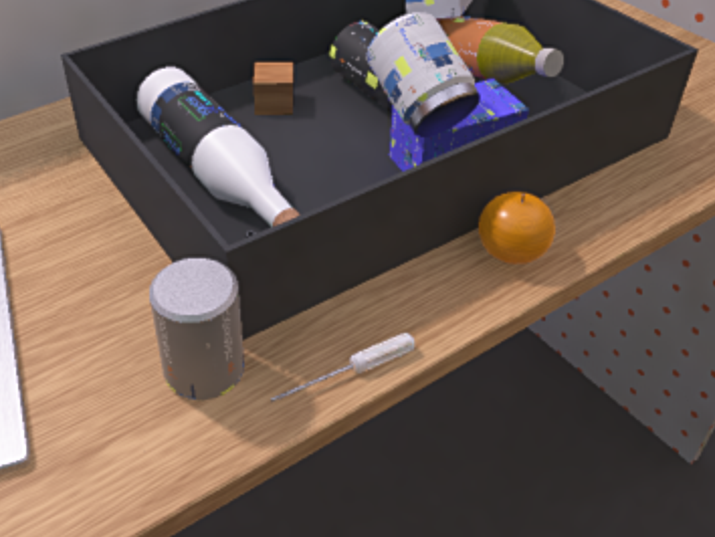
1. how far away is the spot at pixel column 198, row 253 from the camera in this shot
About 76.0 centimeters.
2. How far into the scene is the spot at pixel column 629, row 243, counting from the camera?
About 90.2 centimeters.
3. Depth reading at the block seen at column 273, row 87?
About 101.7 centimeters.
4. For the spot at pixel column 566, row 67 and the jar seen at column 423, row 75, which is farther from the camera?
The spot at pixel column 566, row 67.
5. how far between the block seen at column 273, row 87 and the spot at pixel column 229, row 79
About 9.8 centimeters.
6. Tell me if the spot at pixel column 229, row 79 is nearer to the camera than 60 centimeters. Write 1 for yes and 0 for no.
0
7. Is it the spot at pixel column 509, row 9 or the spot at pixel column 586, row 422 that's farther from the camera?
The spot at pixel column 586, row 422.
